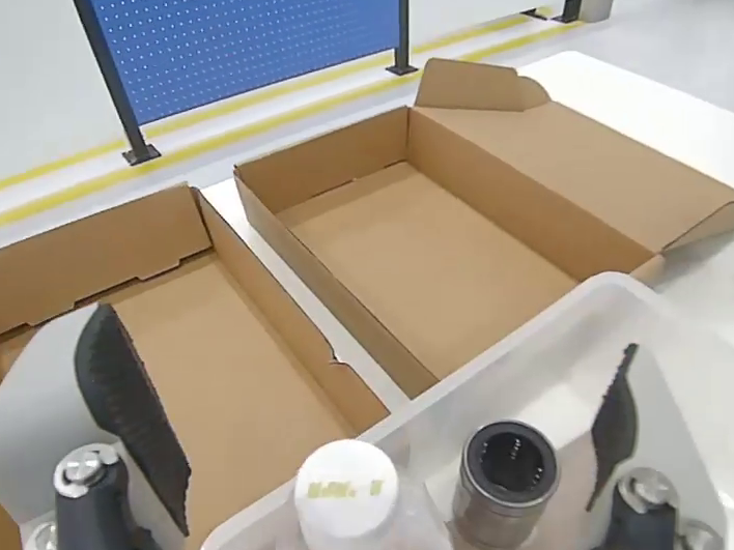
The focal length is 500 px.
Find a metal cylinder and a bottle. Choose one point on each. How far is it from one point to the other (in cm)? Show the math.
Metal cylinder: at (509, 464), depth: about 27.9 cm
Bottle: at (366, 548), depth: about 13.0 cm
Difference in the image plane: about 7.7 cm
Depth difference = 27.9 - 13.0 = 14.9 cm
Distance = sqrt(difference in the image plane^2 + depth difference^2) = sqrt(7.7^2 + 14.9^2) = 16.8 cm
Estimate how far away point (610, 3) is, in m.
3.552
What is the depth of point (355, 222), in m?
0.512
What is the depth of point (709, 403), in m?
0.297
